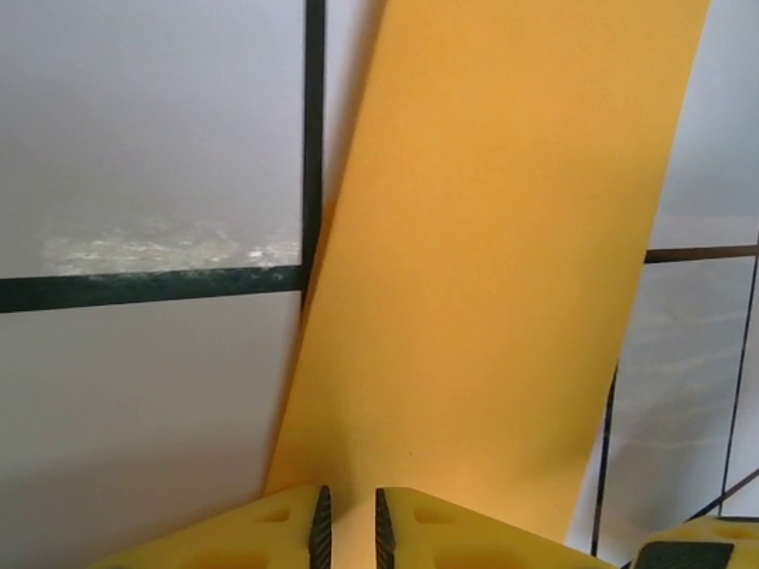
Which way should you move, and how far in each direction, so you point directly at the orange-yellow paper sheet at [526, 88]? (Unit: centimeters) -> Right 3.4 centimeters and up 6.2 centimeters.
Looking down the gripper's axis, how far ahead of the tips is the orange-yellow paper sheet at [526, 88]? (Unit: centimeters) -> Approx. 5.0 centimeters.
